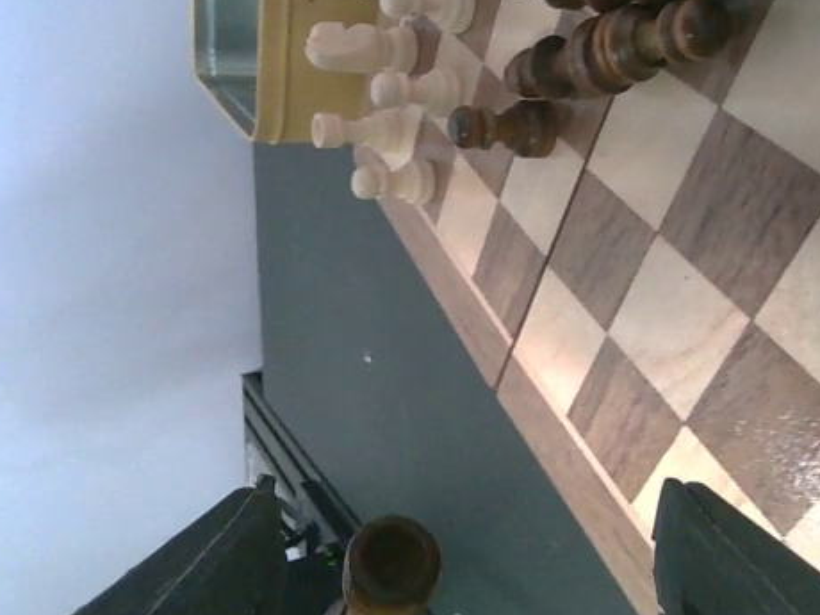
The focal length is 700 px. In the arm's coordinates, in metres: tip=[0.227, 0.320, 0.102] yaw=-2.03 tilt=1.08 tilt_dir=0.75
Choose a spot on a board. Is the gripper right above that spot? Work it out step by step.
Board: at (751, 289)
Where the gripper would land: (798, 429)
Offset right in the picture ≈ -0.012 m
Offset up in the picture ≈ 0.026 m
Picture right, in the arm's axes = (cos(yaw), sin(yaw)) = (cos(-2.03), sin(-2.03)) = (-0.443, -0.896)
Picture up, in the arm's axes = (-sin(yaw), cos(yaw)) = (0.896, -0.443)
Move = offset right × picture right + offset up × picture up = -0.012 × (-0.443, -0.896) + 0.026 × (0.896, -0.443) = (0.029, -0.001) m
Target = tip + move = (0.227, 0.320) + (0.029, -0.001) = (0.256, 0.319) m
Distance to move = √(0.029² + (-0.001)²) = 0.029 m
Lined up (within 0.02 m)? 0.029 ≥ 0.02, so no
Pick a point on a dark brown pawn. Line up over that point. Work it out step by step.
Dark brown pawn: at (624, 45)
Where the gripper would land: (798, 429)
Offset right in the picture ≈ -0.032 m
Offset up in the picture ≈ 0.073 m
Picture right, in the arm's axes = (cos(yaw), sin(yaw)) = (cos(-2.03), sin(-2.03)) = (-0.443, -0.896)
Picture up, in the arm's axes = (-sin(yaw), cos(yaw)) = (0.896, -0.443)
Move = offset right × picture right + offset up × picture up = -0.032 × (-0.443, -0.896) + 0.073 × (0.896, -0.443) = (0.080, -0.004) m
Target = tip + move = (0.227, 0.320) + (0.080, -0.004) = (0.307, 0.316) m
Distance to move = √(0.080² + (-0.004)²) = 0.080 m
Lined up before the move (within 0.02 m)? 0.080 ≥ 0.02, so no
